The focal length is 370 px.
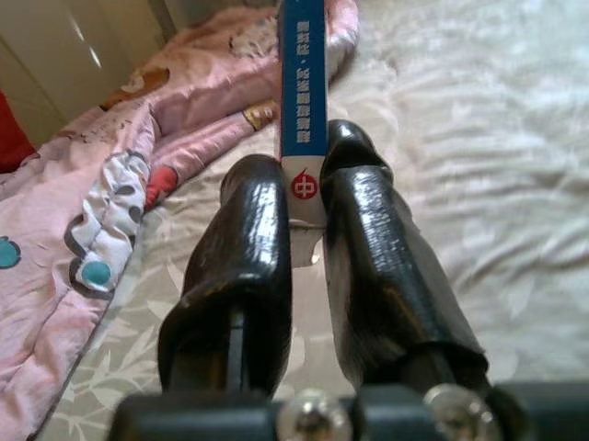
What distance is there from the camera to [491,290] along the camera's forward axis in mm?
265

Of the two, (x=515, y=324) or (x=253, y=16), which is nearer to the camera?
(x=515, y=324)

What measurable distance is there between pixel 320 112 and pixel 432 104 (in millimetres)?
468

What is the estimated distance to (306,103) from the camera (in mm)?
83

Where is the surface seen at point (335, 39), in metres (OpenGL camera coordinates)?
(0.074, 0.306, -0.626)

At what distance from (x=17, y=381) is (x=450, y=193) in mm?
409

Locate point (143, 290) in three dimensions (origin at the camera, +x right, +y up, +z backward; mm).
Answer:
(-149, -73, -365)

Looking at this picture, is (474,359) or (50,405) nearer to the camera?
(474,359)

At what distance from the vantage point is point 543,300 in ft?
0.817

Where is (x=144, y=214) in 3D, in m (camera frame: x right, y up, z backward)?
(-0.192, 0.004, -0.473)

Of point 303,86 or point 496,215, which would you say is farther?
point 496,215

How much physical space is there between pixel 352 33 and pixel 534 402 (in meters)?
0.741

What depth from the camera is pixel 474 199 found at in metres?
0.339

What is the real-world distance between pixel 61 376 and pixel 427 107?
50.3 centimetres

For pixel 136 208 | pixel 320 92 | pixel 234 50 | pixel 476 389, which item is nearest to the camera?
pixel 476 389

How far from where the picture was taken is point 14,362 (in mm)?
308

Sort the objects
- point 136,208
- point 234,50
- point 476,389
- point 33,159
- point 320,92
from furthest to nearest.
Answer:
point 234,50
point 33,159
point 136,208
point 320,92
point 476,389

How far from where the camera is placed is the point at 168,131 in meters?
0.587

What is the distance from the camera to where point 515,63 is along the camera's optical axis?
51.2 cm

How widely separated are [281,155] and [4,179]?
0.775 metres

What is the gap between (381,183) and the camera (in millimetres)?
74

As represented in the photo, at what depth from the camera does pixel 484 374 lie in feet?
0.220

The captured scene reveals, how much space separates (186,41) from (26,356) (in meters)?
1.004
